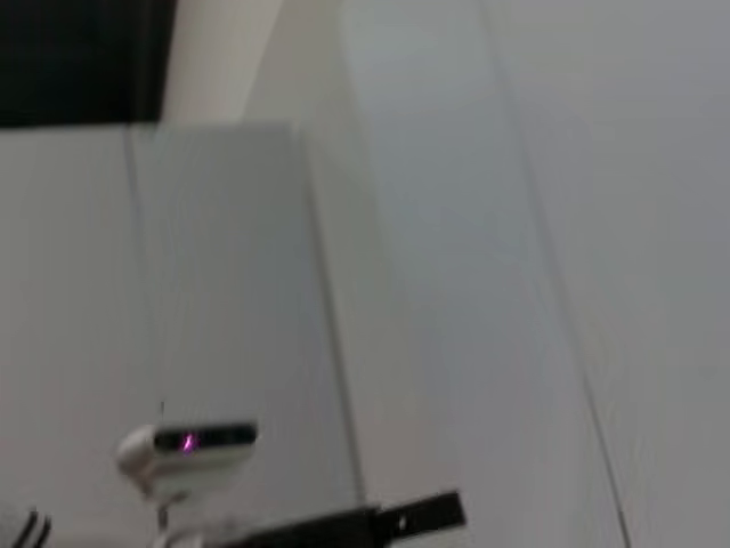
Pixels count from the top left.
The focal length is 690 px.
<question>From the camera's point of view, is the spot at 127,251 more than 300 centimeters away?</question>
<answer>no</answer>
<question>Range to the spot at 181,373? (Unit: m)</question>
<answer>~1.193 meters</answer>
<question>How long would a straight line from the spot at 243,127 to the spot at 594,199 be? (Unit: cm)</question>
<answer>~89.6 centimeters</answer>
